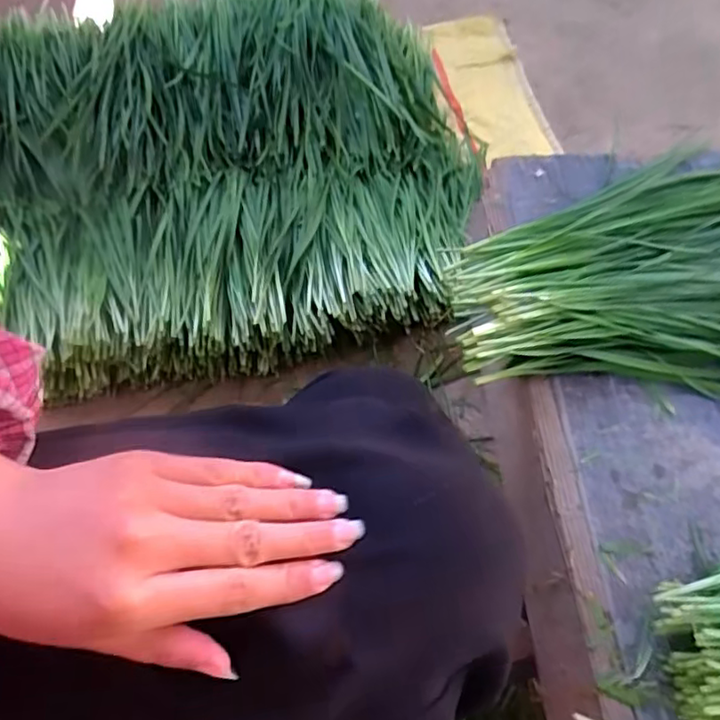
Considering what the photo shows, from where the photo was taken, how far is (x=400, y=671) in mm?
237

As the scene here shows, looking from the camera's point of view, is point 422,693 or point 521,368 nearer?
point 422,693

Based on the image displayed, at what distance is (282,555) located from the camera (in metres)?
0.233

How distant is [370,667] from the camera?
9.20 inches

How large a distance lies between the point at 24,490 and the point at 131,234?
2.342 ft

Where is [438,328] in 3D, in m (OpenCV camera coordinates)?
(0.106, -0.043, 0.844)

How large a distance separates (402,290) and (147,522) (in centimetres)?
61.2

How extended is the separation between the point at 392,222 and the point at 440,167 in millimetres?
183

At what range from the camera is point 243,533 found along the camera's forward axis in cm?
22.9

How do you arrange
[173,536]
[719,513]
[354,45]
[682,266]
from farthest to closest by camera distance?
[354,45]
[682,266]
[719,513]
[173,536]

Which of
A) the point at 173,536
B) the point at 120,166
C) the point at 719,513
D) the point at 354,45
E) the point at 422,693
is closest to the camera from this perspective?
the point at 173,536

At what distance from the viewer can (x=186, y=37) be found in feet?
3.562

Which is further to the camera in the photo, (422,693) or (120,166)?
(120,166)

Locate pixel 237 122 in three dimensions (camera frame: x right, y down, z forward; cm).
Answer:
(-19.3, -37.3, 95.4)

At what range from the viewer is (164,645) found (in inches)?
8.75

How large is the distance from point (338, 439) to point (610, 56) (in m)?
1.145

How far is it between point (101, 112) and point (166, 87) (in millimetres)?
112

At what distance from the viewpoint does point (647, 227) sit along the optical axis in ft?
1.896

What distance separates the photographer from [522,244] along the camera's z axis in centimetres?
57.2

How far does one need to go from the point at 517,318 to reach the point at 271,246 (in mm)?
430

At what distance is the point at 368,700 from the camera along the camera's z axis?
24.0 centimetres

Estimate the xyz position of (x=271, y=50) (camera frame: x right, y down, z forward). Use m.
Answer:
(-0.149, -0.519, 1.013)

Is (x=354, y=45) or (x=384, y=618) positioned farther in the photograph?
(x=354, y=45)
